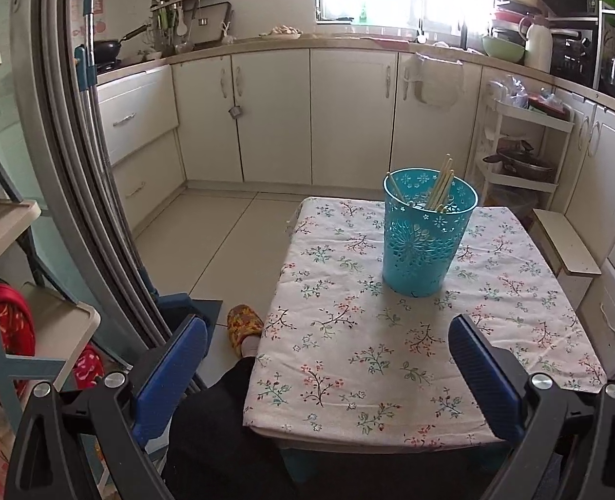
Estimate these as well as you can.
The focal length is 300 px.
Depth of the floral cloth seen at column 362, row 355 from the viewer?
13.9 inches.
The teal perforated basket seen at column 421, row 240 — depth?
14.0 inches.
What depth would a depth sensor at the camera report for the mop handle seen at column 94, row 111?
16.2 inches.
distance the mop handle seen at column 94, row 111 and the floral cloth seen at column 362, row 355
23.9 inches.
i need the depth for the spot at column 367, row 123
47.5 inches.
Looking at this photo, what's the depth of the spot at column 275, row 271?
44.0 inches.
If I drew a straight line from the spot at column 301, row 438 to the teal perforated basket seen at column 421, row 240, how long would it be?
10.7 inches.
